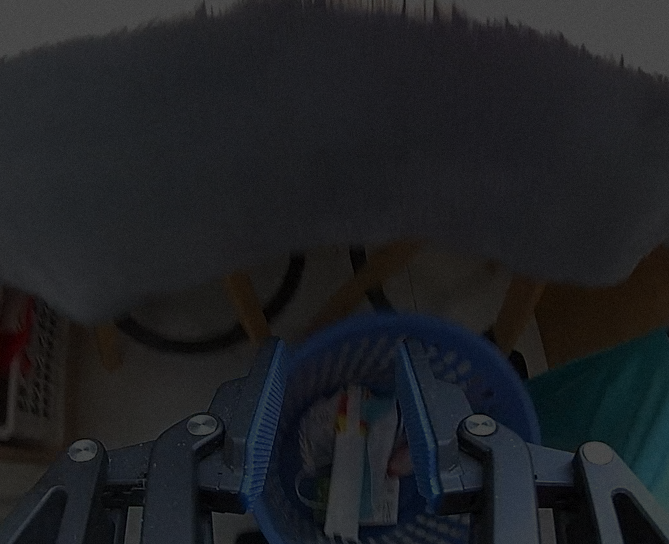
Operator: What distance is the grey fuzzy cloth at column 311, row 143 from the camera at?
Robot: approx. 0.173 m
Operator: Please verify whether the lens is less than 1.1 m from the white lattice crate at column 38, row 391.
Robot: yep
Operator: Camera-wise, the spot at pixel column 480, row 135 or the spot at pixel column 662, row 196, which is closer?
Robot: the spot at pixel column 480, row 135
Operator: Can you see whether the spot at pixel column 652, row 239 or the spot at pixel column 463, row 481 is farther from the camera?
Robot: the spot at pixel column 652, row 239
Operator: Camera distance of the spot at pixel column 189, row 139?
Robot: approx. 0.152 m
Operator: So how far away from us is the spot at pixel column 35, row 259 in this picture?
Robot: approx. 0.207 m
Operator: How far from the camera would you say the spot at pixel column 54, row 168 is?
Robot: approx. 0.147 m
